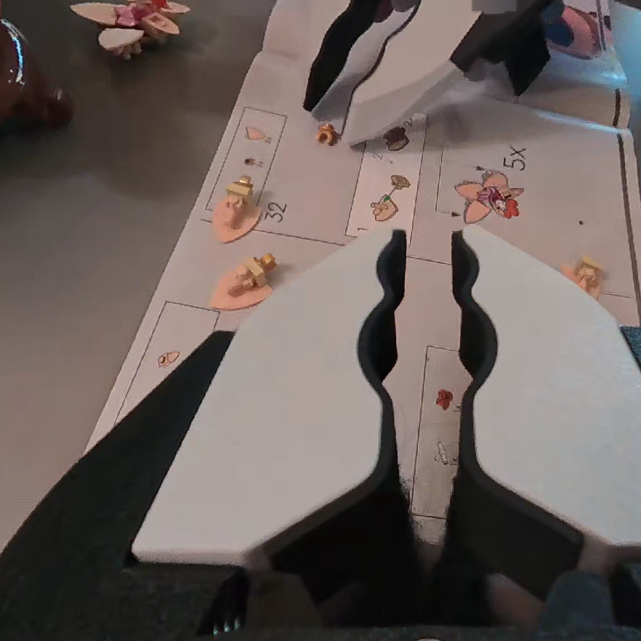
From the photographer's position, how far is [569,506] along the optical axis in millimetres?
65

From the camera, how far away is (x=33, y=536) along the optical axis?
75 mm

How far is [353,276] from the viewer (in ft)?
0.355

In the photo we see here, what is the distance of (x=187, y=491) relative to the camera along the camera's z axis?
77 millimetres

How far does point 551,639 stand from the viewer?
0.051 m

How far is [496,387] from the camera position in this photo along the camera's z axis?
0.267 feet
